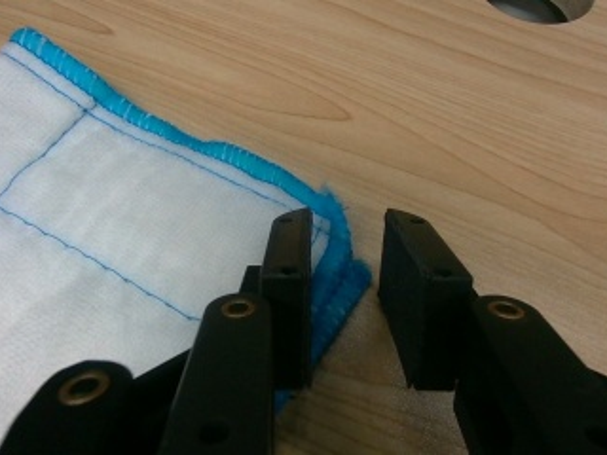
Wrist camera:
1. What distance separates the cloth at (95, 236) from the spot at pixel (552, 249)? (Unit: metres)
Approx. 0.125 m.
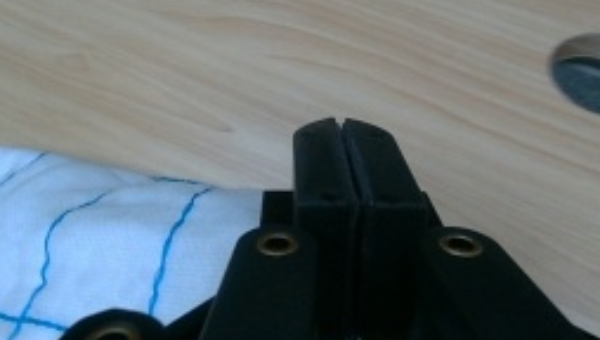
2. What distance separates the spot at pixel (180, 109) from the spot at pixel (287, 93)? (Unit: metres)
Approx. 0.052 m.
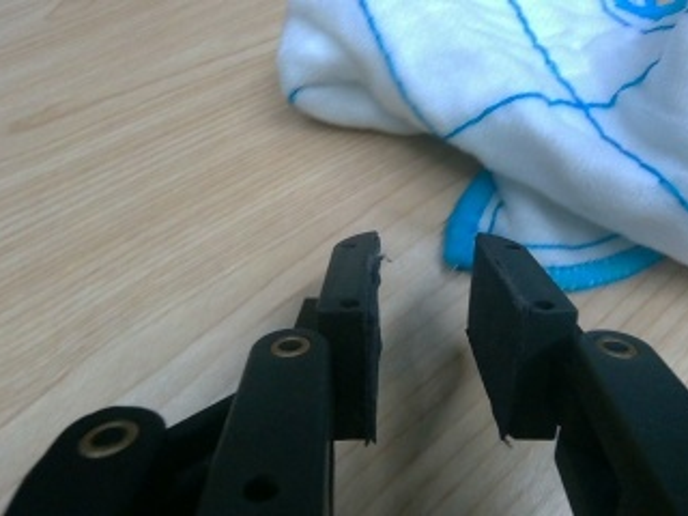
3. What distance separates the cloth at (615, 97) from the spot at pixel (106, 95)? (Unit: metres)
Approx. 0.162 m.
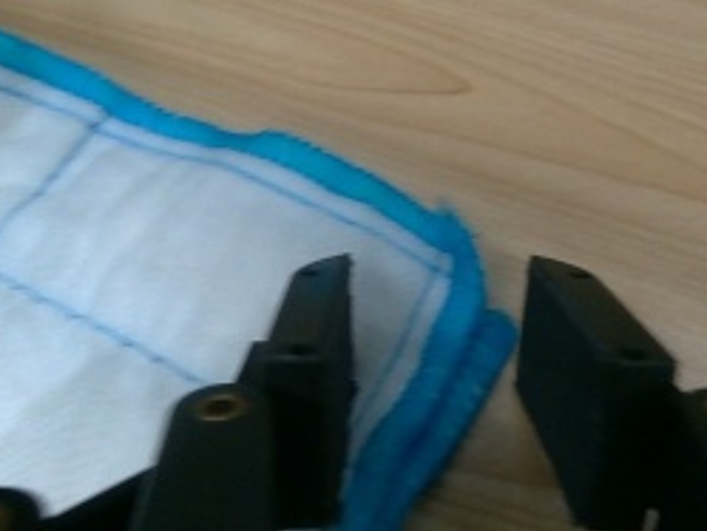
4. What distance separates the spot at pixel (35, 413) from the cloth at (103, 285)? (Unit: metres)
Approx. 0.022 m.
